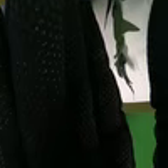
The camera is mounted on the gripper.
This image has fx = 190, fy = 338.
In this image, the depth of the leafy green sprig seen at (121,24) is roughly 14 cm.
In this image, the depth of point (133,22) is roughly 14 cm.
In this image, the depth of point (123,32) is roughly 15 cm.
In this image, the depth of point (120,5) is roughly 13 cm.
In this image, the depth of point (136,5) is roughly 13 cm.
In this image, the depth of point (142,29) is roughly 15 cm.
